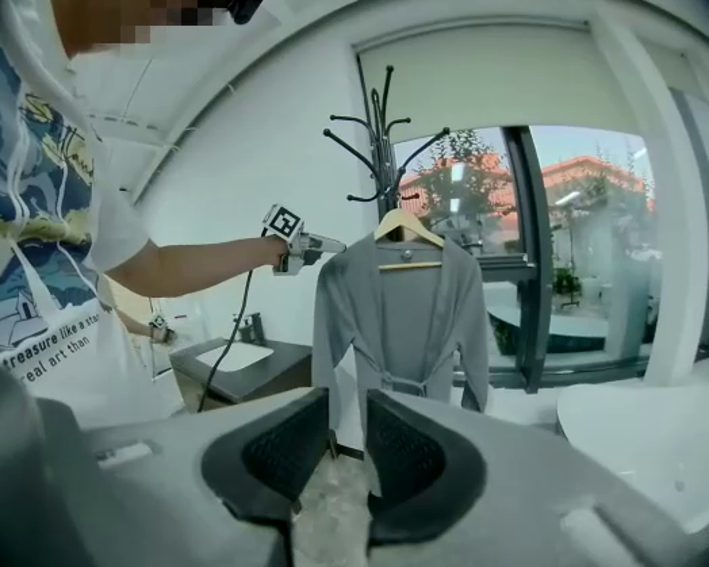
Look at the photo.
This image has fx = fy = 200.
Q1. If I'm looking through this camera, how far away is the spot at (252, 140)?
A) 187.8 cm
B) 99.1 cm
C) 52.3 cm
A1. B)

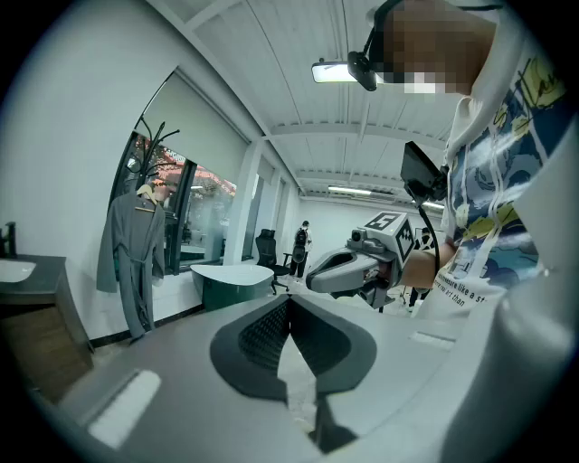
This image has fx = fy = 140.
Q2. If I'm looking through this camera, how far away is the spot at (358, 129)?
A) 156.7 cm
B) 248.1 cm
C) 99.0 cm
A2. A)

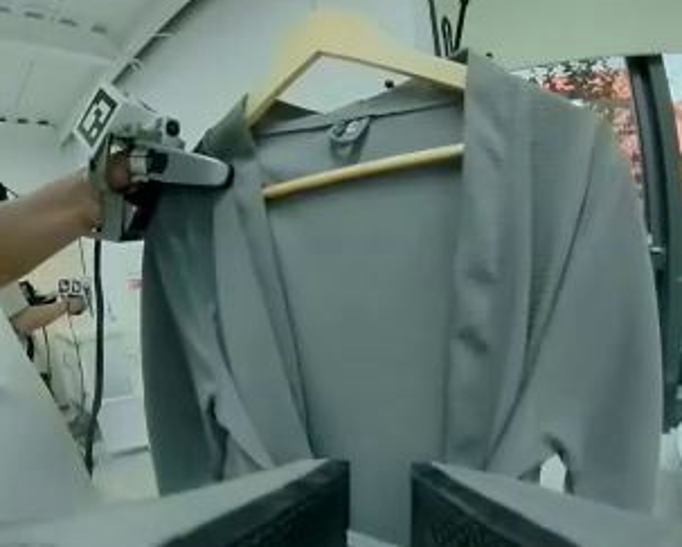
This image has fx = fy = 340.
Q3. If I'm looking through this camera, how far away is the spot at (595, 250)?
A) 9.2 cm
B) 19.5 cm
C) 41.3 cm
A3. B)

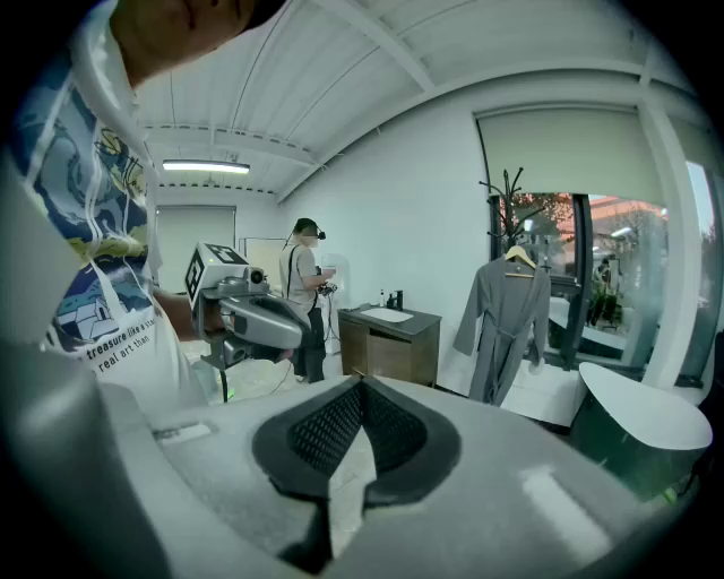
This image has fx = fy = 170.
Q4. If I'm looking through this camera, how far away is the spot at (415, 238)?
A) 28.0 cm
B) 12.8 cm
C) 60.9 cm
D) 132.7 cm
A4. D)

